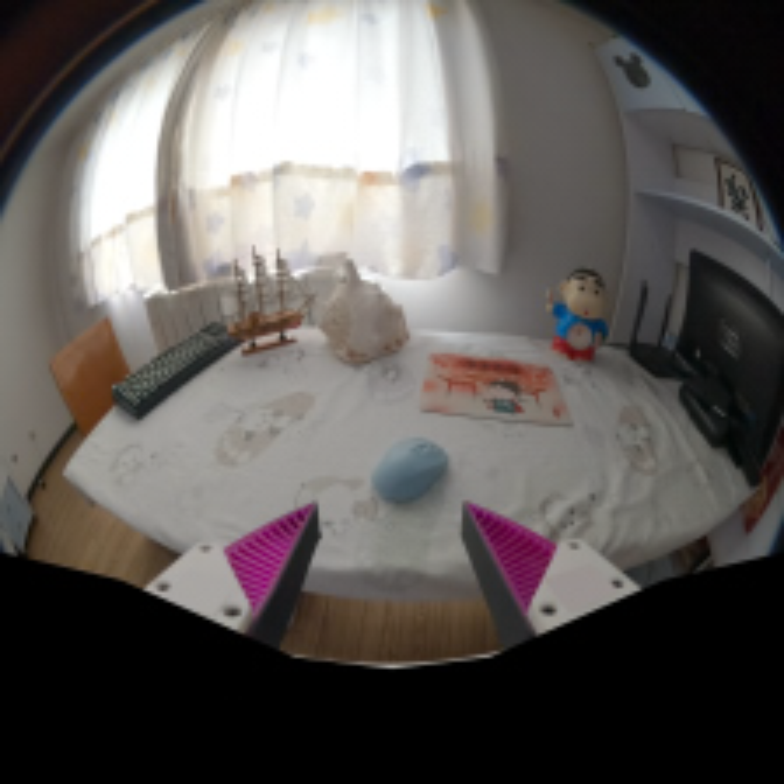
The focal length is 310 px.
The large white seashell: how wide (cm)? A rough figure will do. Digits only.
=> 17
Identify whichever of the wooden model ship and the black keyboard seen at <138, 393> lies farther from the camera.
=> wooden model ship
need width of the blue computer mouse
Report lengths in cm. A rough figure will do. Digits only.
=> 6
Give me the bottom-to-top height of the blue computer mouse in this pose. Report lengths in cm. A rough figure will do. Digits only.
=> 4
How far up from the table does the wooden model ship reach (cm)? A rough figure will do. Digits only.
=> 16
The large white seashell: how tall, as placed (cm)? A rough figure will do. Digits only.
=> 14
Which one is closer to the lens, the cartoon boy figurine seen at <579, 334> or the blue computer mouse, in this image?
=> blue computer mouse
